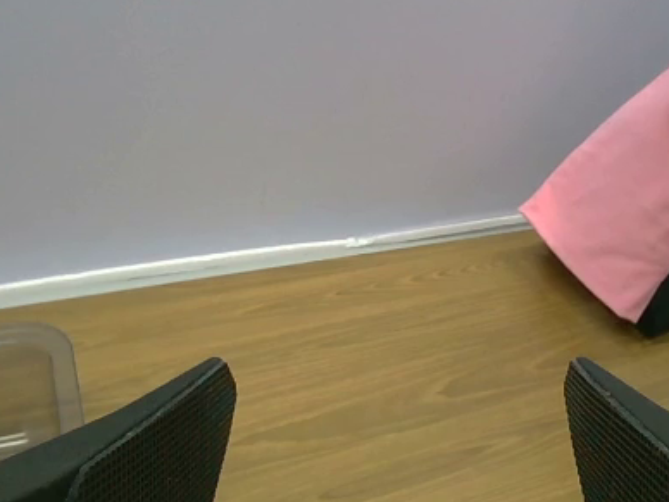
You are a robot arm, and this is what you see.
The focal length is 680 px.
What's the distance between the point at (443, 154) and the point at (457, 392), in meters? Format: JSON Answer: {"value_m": 0.328}
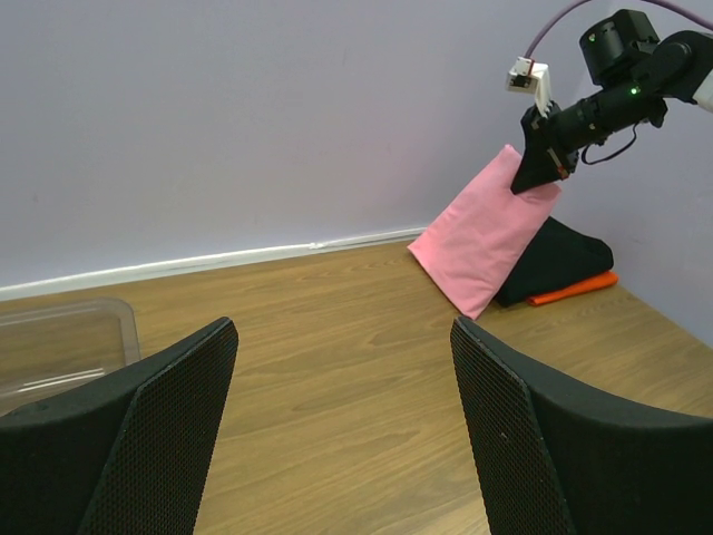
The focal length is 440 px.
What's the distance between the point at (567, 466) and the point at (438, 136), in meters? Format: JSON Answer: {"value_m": 0.826}
